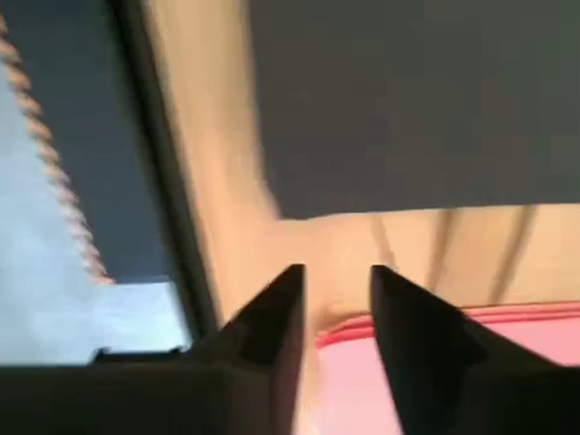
**In this photo, does point column 488, row 135 lie less than 0.084 meters from the point the shot was taken from? True or false?**
false

**Would point column 347, row 349 be farther from the viewpoint than point column 278, row 19? True or false?**
true

**Find the distance between point column 278, row 19 and point column 39, row 114. No need to be exact.**
0.09 meters

